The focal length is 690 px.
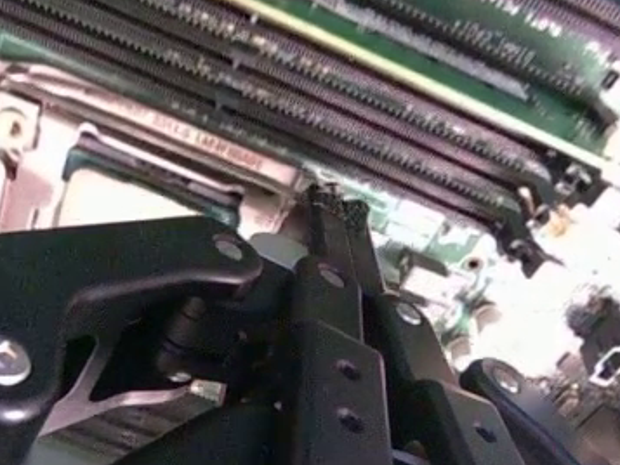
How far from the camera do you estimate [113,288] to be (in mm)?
90

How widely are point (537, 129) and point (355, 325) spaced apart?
46mm

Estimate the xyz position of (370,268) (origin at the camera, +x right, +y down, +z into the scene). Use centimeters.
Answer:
(1.2, 0.7, 13.9)

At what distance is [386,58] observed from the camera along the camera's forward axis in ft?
0.38

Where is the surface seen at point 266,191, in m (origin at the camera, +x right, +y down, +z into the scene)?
(-0.010, -0.009, 0.163)

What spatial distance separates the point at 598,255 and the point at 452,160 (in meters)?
0.05

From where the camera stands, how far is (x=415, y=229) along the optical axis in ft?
0.56

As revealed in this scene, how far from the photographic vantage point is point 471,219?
0.16 metres

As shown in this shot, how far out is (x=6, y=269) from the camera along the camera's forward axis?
8.3cm

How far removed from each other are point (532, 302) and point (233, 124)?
0.293ft

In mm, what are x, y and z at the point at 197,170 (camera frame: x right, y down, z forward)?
(-26, -14, 157)

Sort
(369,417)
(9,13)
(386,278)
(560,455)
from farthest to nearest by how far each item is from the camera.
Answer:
(386,278) > (9,13) > (560,455) > (369,417)

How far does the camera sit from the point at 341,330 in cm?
10.6

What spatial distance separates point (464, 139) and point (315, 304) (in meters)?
0.06

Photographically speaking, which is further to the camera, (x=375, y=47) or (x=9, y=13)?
(x=9, y=13)

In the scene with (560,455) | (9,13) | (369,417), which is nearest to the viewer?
(369,417)

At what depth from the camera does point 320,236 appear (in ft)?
0.47

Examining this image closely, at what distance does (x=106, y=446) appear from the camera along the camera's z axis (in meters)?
0.22

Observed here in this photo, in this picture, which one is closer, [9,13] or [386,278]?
[9,13]

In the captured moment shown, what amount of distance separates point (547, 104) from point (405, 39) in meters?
0.03

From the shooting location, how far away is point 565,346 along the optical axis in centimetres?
18.7

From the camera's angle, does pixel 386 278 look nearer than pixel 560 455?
No

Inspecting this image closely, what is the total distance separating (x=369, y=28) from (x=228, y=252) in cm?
4.6
